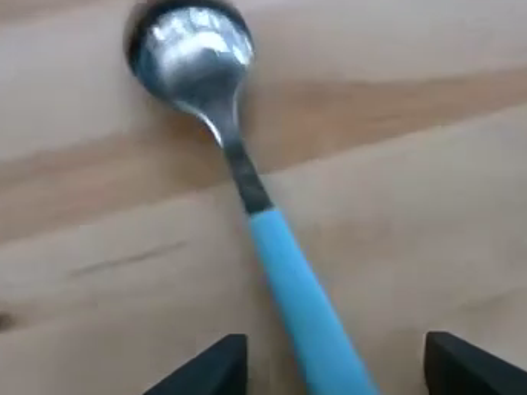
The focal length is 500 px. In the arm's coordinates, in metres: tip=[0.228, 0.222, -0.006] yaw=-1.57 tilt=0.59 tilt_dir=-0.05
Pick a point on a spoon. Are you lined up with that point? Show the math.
Spoon: at (190, 43)
Spot straight below the gripper: (343, 357)
Error right in the image ≈ -0.034 m
Error up in the image ≈ 0.068 m
Image right, in the arm's axes = (cos(yaw), sin(yaw)) = (cos(-1.57), sin(-1.57)) = (0.001, -1.000)
Image up, in the arm's axes = (-sin(yaw), cos(yaw)) = (1.000, 0.001)
Move = error right × image right + error up × image up = -0.034 × (0.001, -1.000) + 0.068 × (1.000, 0.001) = (0.068, 0.034) m
New position = tip + move = (0.228, 0.222) + (0.068, 0.034) = (0.296, 0.256) m
Distance to move = √(0.068² + 0.034²) = 0.076 m
Lined up (within 0.02 m)? 0.076 ≥ 0.02, so no
